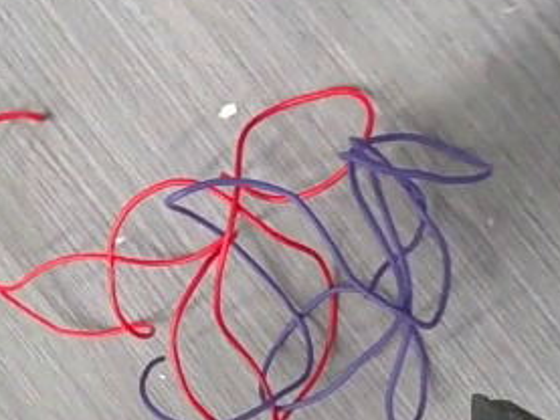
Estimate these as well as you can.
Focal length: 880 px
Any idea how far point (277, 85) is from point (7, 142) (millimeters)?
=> Approx. 107 mm
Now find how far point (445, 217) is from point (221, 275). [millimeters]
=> Approx. 76 mm
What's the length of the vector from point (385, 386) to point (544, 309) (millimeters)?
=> Approx. 54 mm
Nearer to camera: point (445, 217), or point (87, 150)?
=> Point (445, 217)
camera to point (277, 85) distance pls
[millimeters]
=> Approx. 253 mm
